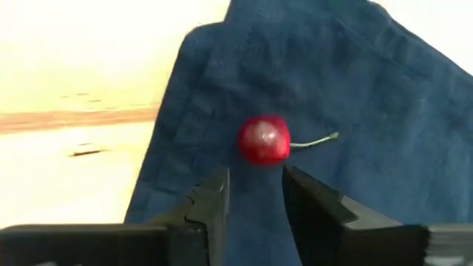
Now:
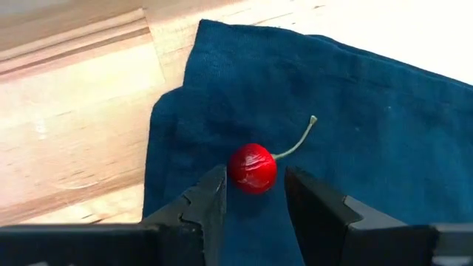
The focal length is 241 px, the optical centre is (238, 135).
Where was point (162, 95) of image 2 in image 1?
[198, 26]
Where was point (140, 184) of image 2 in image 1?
[151, 121]
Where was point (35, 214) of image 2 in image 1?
[27, 129]
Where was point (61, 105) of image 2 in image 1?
[79, 11]
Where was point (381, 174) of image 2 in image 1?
[394, 166]
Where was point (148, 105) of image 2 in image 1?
[177, 35]
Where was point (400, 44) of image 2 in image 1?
[450, 37]
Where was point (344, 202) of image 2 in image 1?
on the gripper
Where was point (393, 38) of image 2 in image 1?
[445, 29]
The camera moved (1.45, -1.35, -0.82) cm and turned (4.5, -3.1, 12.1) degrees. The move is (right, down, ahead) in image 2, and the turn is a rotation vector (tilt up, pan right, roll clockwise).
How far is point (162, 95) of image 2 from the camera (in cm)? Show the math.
Match in image 1: (198, 26)
Lens distortion: small
With the camera's turn undone = (198, 26) rotated by (-4.5, 3.1, -12.1) degrees = (193, 58)
Disparity in y = 58 - 95 = -37 px
Pixels from centre = 58 - 135 = -77 px
Depth = (focal length × move down - pixels from centre × move ahead) / disparity = (241 × (-1.35) - (-77) × (-0.82)) / (-37) = (-325.35 - 63.14) / (-37) = -388.49 / (-37) = 10.5 cm
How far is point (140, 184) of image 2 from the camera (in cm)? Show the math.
Match in image 1: (151, 121)
Lens distortion: small
With the camera's turn undone = (151, 121) rotated by (-4.5, 3.1, -12.1) degrees = (166, 157)
Disparity in y = 157 - 184 = -27 px
Pixels from centre = 157 - 135 = 22 px
Depth = (focal length × move down - pixels from centre × move ahead) / disparity = (241 × (-1.35) - 22 × (-0.82)) / (-27) = (-325.35 - (-18.04)) / (-27) = -307.31 / (-27) = 11.4 cm
